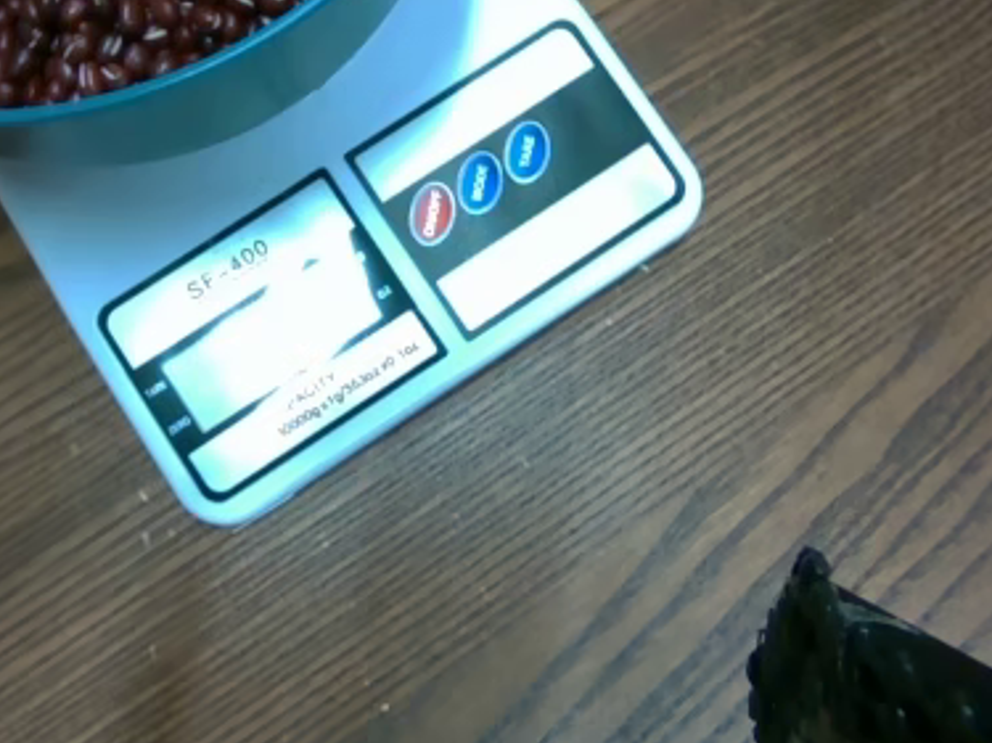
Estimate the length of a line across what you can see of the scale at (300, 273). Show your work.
True span ~ 15.1 cm
Edges: (92, 355), (600, 35)
Span in pixels = sqrt((600 - 92)**2 + (355 - 35)**2) = 600 px
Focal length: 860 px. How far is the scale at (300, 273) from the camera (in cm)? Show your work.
Depth = focal length * true span / span in pixels = 860 * 15.1 / 600 = 21.6 cm
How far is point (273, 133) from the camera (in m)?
0.22
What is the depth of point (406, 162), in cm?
21.5
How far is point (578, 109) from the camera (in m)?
0.22
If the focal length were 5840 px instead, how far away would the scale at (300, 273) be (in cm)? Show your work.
Depth = focal length * true span / span in pixels = 5840 * 15.1 / 600 = 147.0 cm
